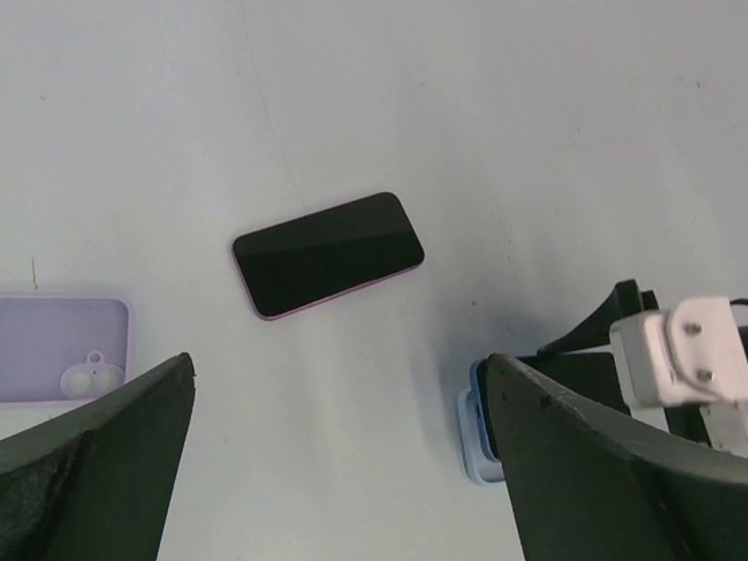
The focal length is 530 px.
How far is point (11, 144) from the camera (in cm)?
39.3
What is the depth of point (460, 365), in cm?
42.2
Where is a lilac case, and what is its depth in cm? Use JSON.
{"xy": [22, 347], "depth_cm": 35.2}
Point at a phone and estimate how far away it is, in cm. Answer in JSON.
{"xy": [300, 263], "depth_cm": 41.4}
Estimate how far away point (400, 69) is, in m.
0.497
